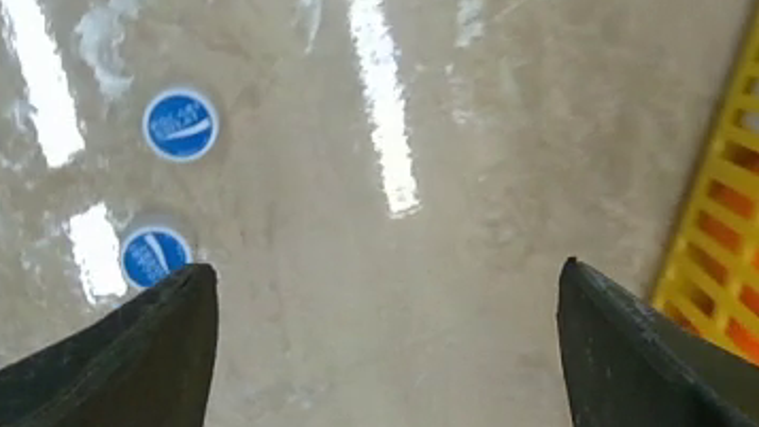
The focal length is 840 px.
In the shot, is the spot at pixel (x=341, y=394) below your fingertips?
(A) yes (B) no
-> (A)
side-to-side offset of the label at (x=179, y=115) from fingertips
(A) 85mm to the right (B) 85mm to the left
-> (B)
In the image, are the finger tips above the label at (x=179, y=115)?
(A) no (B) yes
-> (A)
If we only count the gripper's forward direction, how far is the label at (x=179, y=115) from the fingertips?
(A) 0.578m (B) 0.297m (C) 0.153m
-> (C)
